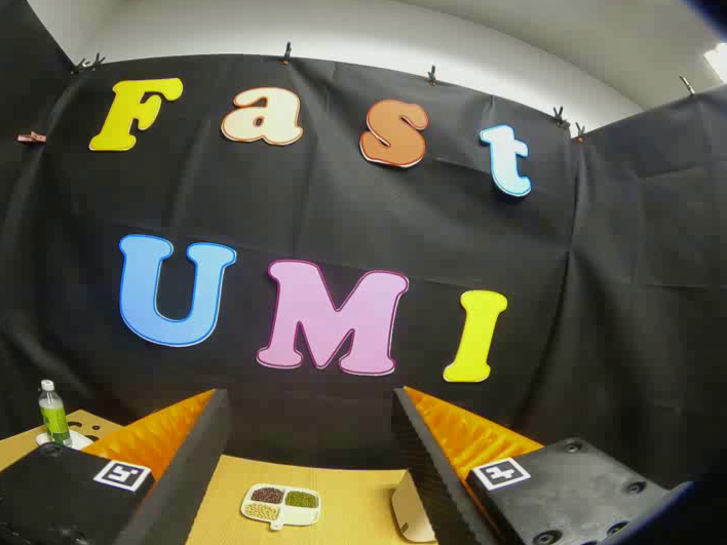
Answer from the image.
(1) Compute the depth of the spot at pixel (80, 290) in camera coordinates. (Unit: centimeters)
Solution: 66.7
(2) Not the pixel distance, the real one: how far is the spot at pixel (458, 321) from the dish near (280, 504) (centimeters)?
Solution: 63.5
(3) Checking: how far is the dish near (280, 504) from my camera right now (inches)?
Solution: 20.6
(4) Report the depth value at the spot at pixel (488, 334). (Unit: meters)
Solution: 0.821
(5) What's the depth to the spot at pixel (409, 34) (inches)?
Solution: 44.5
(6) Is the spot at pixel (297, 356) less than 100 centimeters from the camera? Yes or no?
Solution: yes
